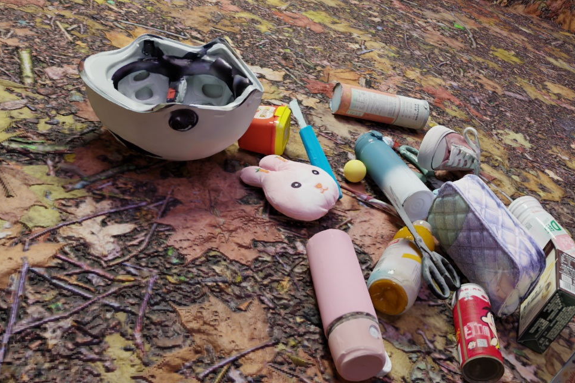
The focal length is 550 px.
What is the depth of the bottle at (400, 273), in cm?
79.1
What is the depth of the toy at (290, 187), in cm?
86.6
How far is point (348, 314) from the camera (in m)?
0.65
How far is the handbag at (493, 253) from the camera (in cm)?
82.0
